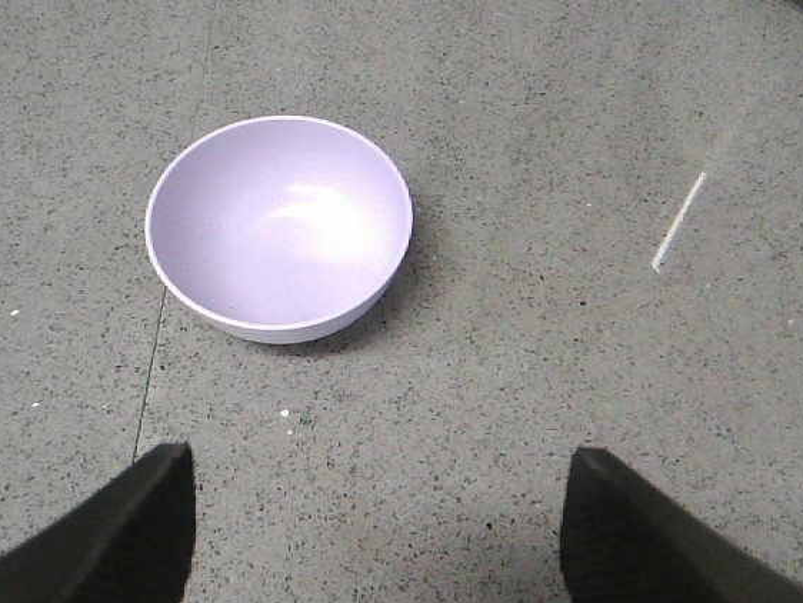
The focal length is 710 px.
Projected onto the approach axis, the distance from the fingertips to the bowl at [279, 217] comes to 30 centimetres.
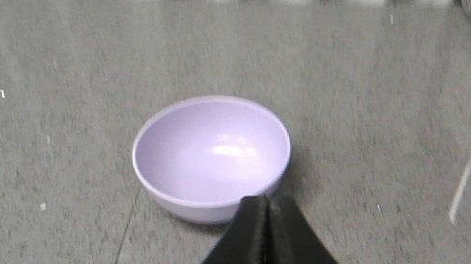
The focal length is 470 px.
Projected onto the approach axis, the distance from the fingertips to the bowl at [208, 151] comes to 30 centimetres.
